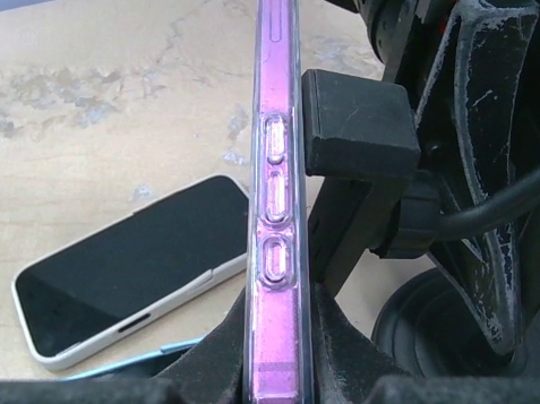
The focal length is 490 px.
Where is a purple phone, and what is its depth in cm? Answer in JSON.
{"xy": [279, 375], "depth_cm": 8.1}
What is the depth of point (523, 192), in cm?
14.8
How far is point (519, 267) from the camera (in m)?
0.175
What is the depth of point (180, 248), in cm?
29.1
